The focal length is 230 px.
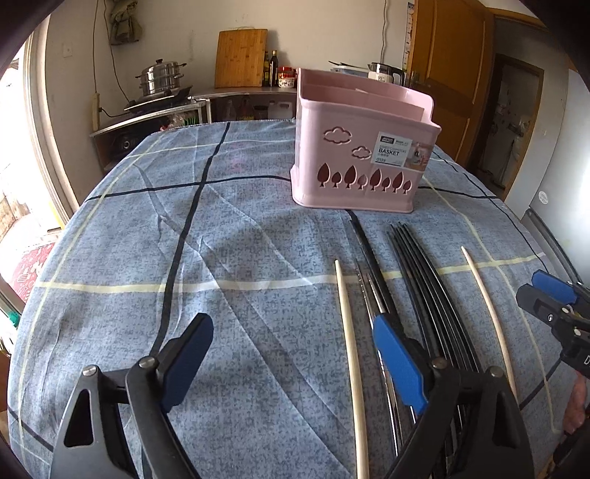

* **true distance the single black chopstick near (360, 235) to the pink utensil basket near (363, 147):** 84 mm
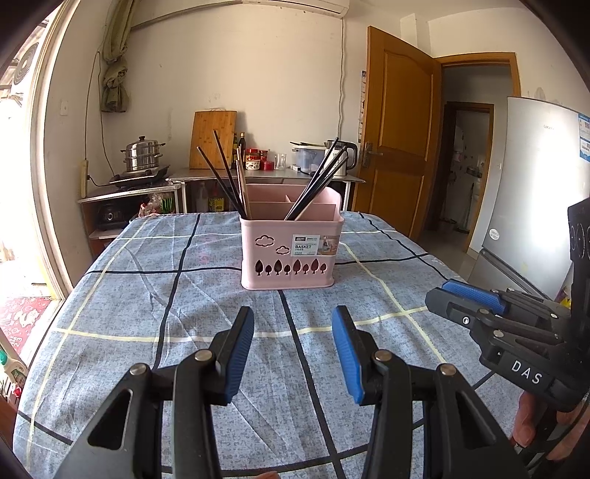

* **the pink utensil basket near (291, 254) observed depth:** 325 mm
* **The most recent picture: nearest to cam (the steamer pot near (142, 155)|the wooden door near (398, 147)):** The steamer pot
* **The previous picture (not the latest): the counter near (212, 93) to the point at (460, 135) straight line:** 1729 mm
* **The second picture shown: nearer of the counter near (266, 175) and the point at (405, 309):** The point at (405, 309)
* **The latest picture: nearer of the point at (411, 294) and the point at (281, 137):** The point at (411, 294)
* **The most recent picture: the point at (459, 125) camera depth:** 2324 mm
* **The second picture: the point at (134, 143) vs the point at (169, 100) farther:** The point at (169, 100)
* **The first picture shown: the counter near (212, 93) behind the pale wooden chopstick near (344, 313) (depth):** 778 mm
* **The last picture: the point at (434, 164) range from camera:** 1556 mm
